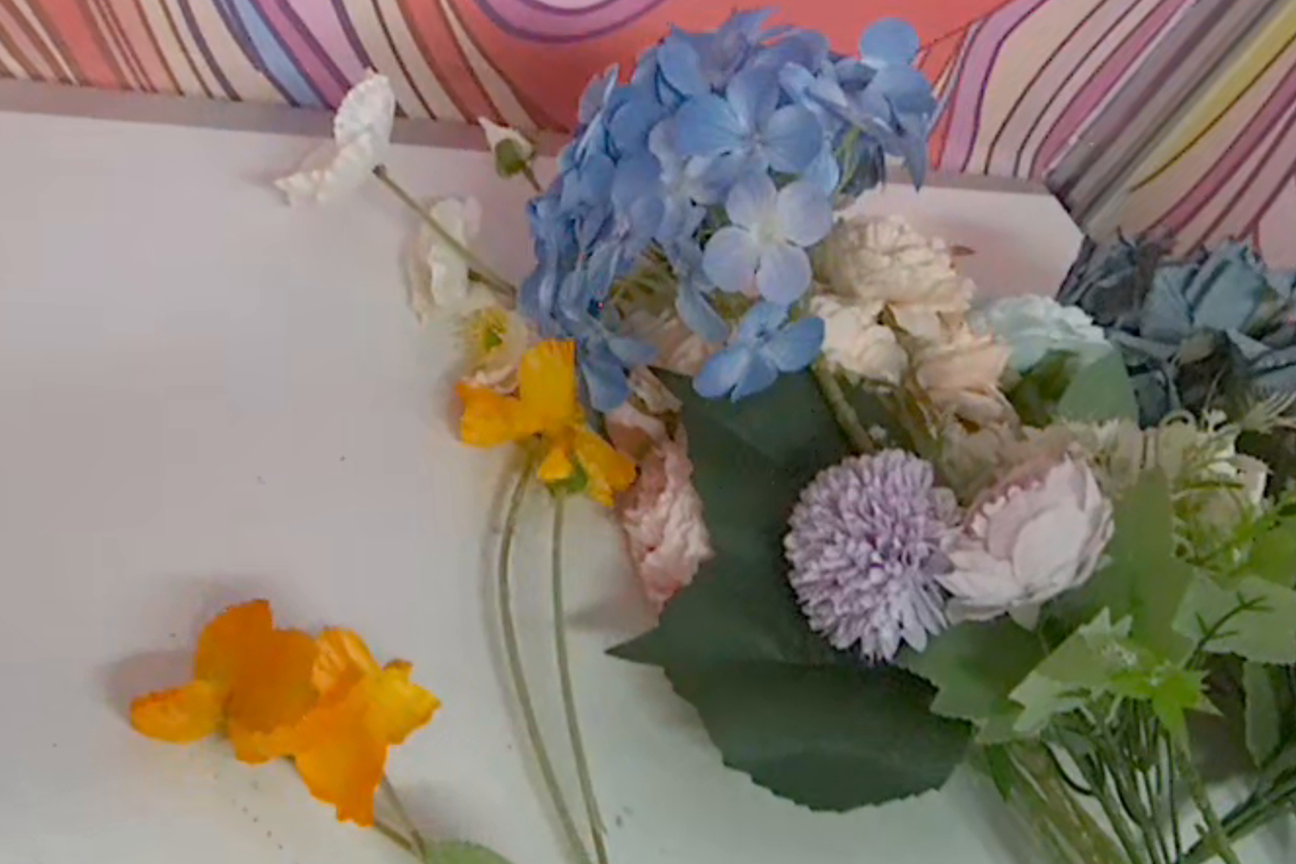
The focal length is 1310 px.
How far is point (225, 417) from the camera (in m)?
0.468
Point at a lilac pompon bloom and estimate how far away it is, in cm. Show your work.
Location: (874, 520)
Opposite edges: (784, 544), (947, 564)
Apparent size = sqrt((947 - 784)**2 + (564 - 544)**2) = 164 px
Real size ~ 5.2 cm
Depth = focal length * real size / apparent size = 1310 * 5.2 / 164 = 41.5 cm
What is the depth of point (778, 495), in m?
0.474
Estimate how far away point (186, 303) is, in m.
0.495
